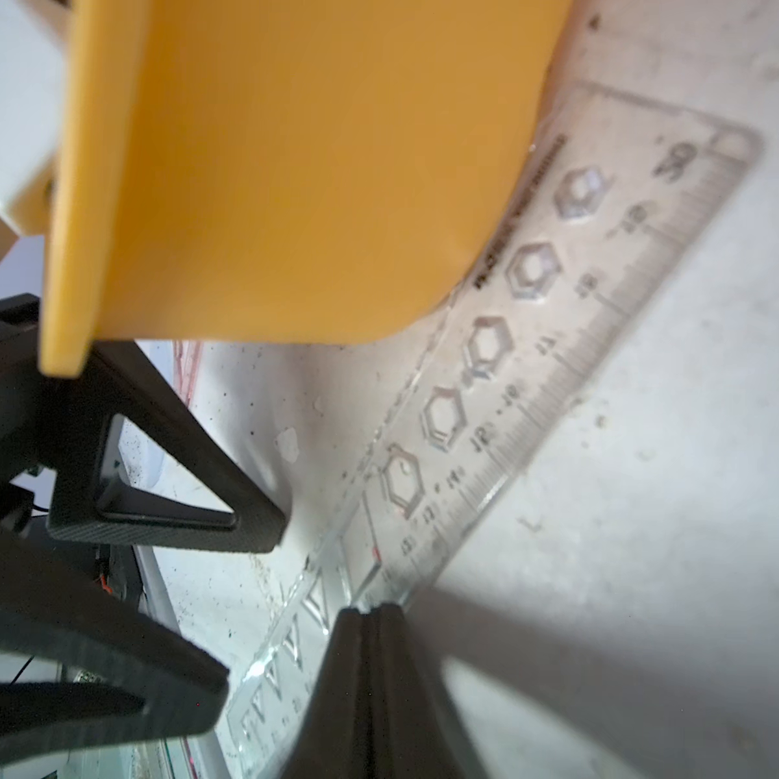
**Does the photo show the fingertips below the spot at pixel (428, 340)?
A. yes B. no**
A. yes

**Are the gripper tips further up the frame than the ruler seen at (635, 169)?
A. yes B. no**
B. no

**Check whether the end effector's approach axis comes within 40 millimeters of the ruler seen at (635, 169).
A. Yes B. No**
B. No

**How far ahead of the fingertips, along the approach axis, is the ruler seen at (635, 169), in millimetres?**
6 millimeters

